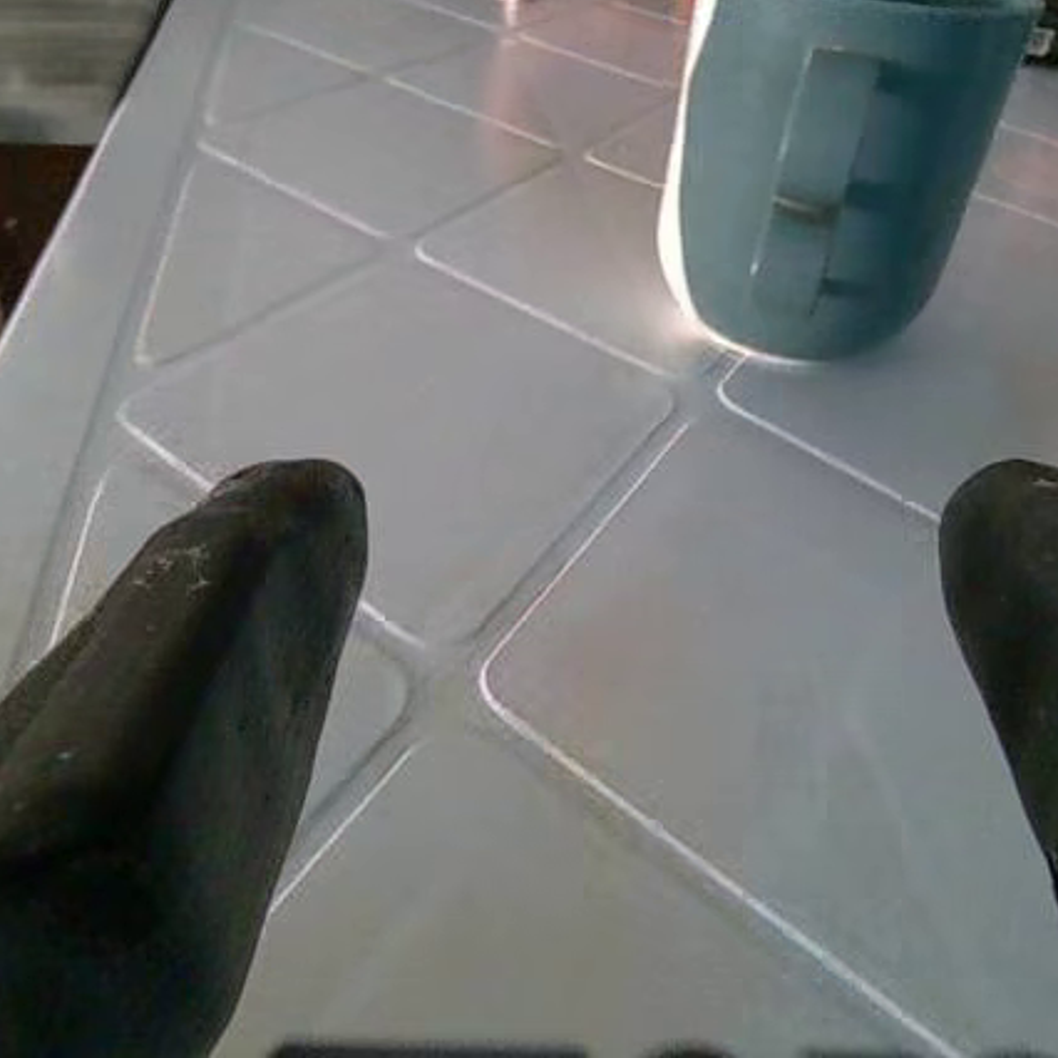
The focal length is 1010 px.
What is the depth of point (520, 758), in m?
0.154
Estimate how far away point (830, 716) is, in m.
0.169
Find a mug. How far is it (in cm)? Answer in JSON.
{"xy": [850, 65], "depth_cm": 20.4}
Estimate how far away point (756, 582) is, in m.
0.193
